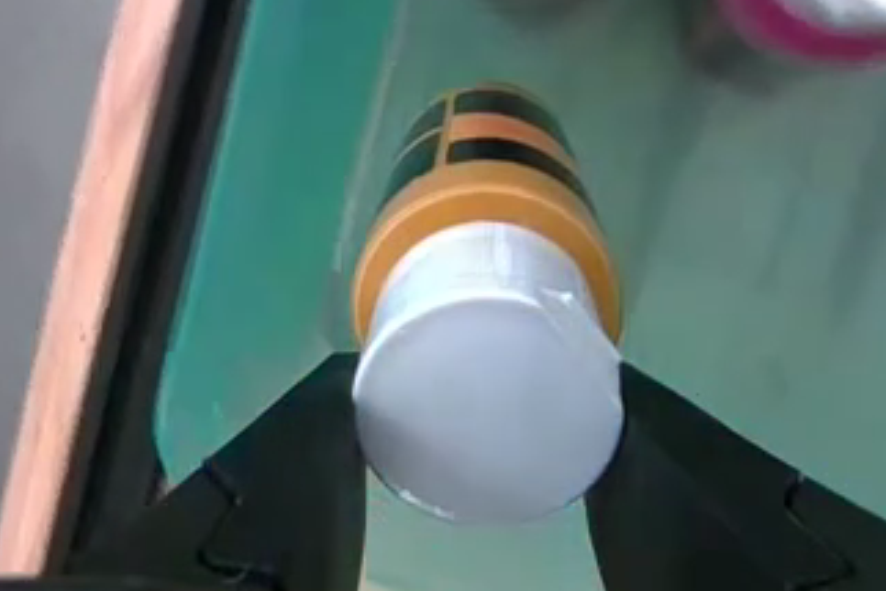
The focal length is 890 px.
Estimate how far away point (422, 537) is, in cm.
22.1
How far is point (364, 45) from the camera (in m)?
0.205
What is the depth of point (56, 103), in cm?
115.7
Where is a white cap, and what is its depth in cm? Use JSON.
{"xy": [488, 366], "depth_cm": 8.9}
